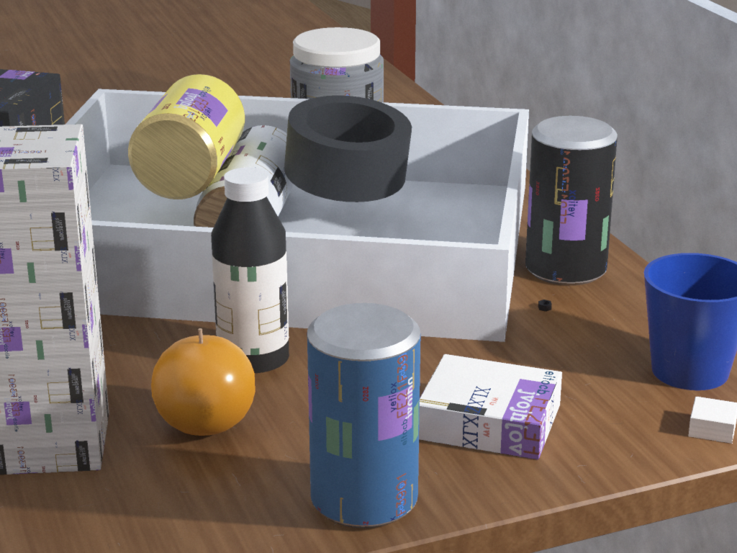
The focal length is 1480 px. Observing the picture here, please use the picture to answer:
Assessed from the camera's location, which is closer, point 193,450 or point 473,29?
point 193,450

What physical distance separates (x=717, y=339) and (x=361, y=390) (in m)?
0.29

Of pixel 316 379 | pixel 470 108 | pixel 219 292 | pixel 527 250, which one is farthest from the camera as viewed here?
pixel 470 108

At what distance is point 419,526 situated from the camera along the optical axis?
0.89 m

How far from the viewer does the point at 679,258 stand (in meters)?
1.06

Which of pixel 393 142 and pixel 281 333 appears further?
pixel 393 142

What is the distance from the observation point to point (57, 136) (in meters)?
0.90

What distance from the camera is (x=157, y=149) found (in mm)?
1191

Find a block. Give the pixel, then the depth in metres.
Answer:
[713, 420], 0.969 metres

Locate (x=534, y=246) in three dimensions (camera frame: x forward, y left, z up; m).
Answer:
(1.180, -0.132, 0.024)

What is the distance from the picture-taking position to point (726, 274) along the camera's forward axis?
3.445ft

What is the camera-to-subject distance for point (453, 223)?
1282 millimetres

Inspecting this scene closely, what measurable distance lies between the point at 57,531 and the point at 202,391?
5.01 inches

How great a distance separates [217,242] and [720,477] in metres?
0.37

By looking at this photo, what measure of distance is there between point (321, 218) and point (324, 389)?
456 millimetres

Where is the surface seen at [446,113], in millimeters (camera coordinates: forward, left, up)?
(1335, -70, 147)

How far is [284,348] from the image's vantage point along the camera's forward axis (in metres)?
1.06

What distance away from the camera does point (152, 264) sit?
1.11 m
